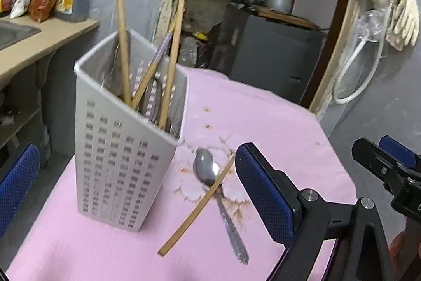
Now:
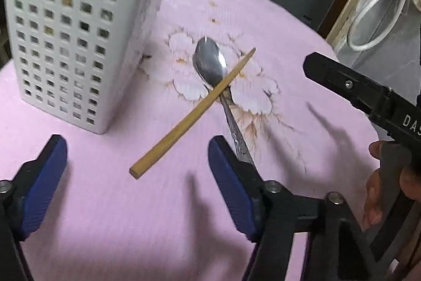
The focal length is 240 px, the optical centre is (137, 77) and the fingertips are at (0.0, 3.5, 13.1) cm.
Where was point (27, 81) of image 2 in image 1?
[86, 205]
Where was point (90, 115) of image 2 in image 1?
[131, 223]
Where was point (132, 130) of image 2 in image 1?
[155, 227]
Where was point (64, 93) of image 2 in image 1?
[114, 213]
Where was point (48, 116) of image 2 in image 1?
[100, 223]
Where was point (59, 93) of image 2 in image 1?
[110, 213]
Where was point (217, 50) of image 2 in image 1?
[211, 159]
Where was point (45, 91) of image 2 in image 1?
[99, 211]
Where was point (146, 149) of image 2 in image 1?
[167, 238]
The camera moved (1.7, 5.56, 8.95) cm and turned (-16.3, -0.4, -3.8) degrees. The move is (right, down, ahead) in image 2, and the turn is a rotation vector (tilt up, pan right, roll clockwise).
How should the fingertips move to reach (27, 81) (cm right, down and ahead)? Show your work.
Match in image 1: (86, 205)
Lens distortion: significant, but it mostly cancels in the depth
With the camera's turn undone = (86, 205) rotated by (16.3, 0.4, 3.8) degrees = (87, 124)
Parallax in x = 87 - 27 = 60 px
Pixels from centre = 87 - 137 = -50 px
Depth = (focal length · move right - pixels from centre · move ahead) / parallax = (240 · 1.7 - (-50) · 8.95) / 60 = (408 - (-447.5)) / 60 = 855.5 / 60 = 14.3 cm
Right of the camera ≈ -7.2 cm
Down from the camera ≈ 0.3 cm
From the fingertips = (right, down, depth) - fingertips = (-7.2, 0.3, 14.3) - (0.0, 3.5, 13.1) = (-7.2, -3.2, 1.2) cm
Between the fingers? no
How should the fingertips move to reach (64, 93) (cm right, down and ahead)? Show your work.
Match in image 1: (114, 213)
Lens distortion: significant, but it mostly cancels in the depth
With the camera's turn undone = (114, 213) rotated by (16.3, 0.4, 3.8) degrees = (112, 132)
Parallax in x = 112 - 64 = 48 px
Pixels from centre = 112 - 137 = -25 px
Depth = (focal length · move right - pixels from centre · move ahead) / parallax = (240 · 1.7 - (-25) · 8.95) / 48 = (408 - (-223.75)) / 48 = 631.75 / 48 = 13.2 cm
Right of the camera ≈ -4.2 cm
Down from the camera ≈ 0.9 cm
From the fingertips = (right, down, depth) - fingertips = (-4.2, 0.9, 13.2) - (0.0, 3.5, 13.1) = (-4.2, -2.6, 0.1) cm
Between the fingers? no
